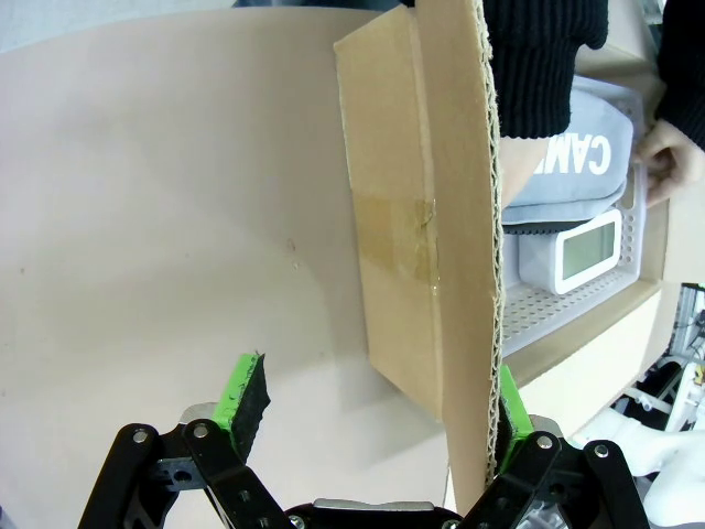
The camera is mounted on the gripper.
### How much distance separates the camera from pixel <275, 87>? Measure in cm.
25.9 cm

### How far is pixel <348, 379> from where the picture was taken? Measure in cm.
33.2 cm

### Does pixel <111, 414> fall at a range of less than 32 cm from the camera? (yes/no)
Yes

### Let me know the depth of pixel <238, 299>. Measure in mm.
274 mm

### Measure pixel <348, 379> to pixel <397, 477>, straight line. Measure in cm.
14.0 cm

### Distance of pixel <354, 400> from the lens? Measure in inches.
13.3 in

